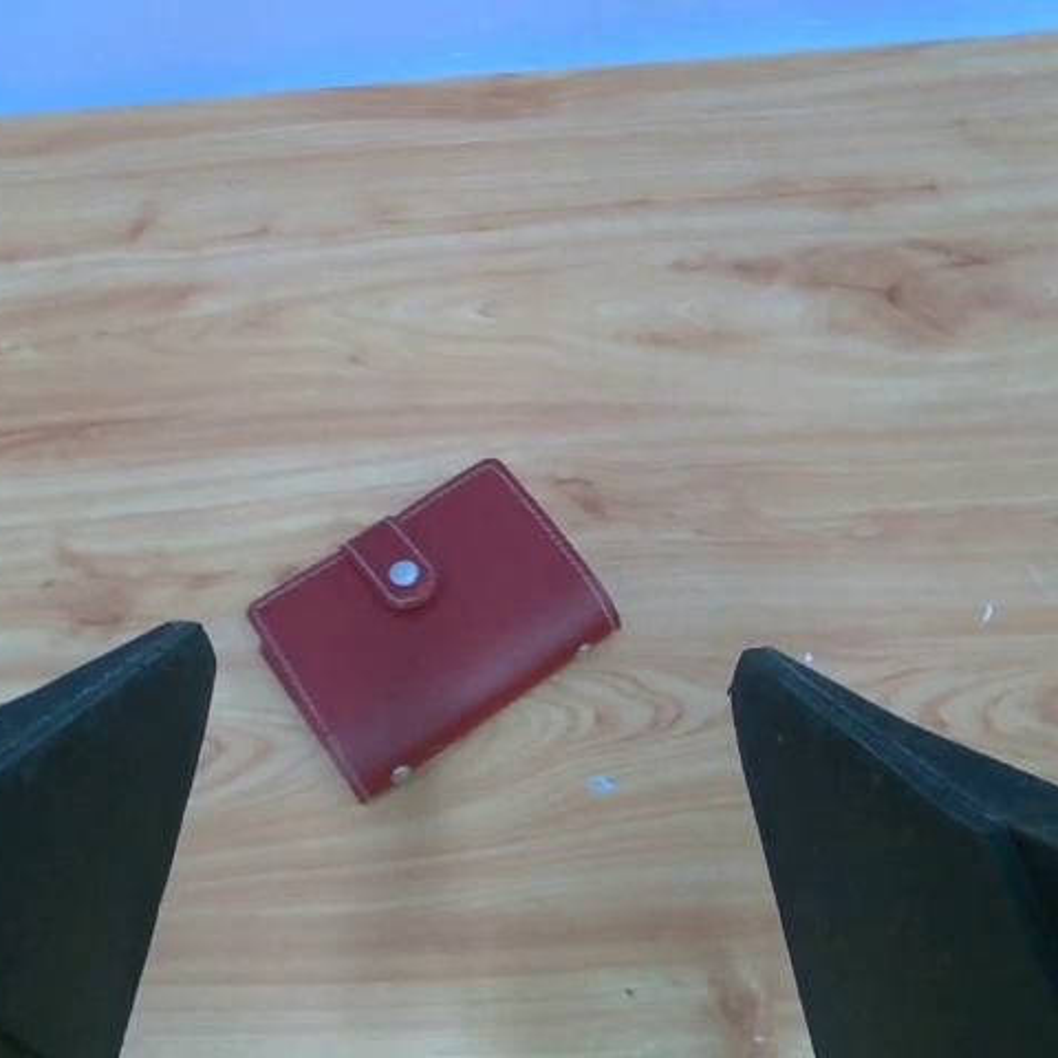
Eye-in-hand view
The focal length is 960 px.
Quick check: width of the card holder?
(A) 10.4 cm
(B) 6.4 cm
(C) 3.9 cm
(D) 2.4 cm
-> A
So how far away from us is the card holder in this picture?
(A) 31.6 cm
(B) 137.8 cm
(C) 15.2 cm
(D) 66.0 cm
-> A
